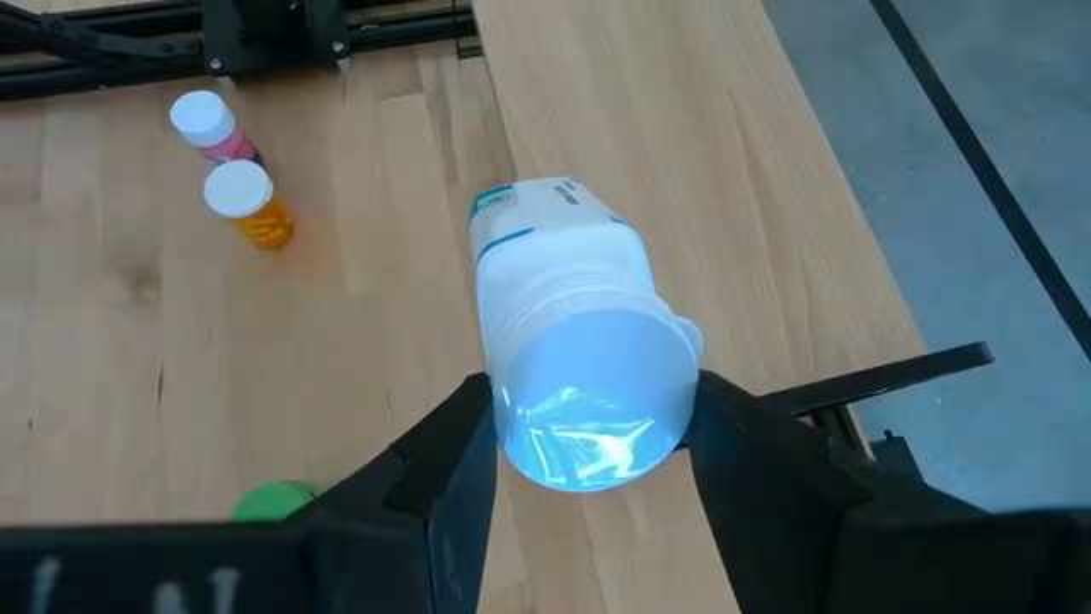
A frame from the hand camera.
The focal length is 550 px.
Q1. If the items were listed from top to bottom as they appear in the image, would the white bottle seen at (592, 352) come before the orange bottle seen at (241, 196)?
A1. No

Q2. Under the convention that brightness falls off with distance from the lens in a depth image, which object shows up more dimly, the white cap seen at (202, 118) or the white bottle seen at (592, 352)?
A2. The white cap

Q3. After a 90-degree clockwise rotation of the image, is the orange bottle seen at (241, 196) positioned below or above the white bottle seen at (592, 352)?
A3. Above

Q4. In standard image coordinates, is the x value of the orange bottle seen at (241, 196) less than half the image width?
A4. Yes

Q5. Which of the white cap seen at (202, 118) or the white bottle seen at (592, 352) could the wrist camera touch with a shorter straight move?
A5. The white bottle

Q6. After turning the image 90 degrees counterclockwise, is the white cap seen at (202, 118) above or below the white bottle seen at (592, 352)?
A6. Below

